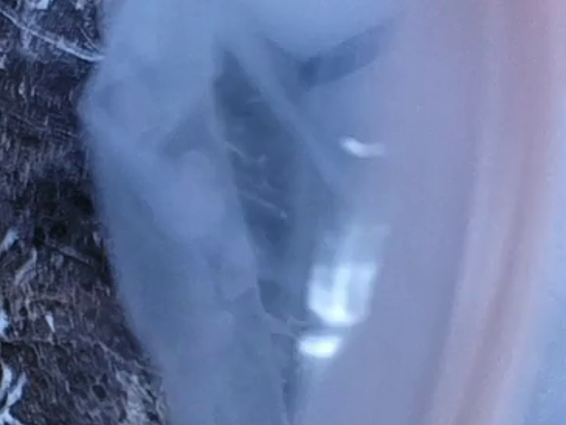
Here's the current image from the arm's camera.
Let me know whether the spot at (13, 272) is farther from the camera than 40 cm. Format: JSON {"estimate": false}
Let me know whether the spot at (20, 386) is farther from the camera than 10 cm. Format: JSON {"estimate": true}
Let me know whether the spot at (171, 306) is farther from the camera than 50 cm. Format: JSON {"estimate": false}
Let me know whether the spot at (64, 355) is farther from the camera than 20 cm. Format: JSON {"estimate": true}
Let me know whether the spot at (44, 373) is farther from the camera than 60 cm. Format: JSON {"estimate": false}
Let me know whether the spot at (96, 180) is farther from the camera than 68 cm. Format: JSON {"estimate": false}
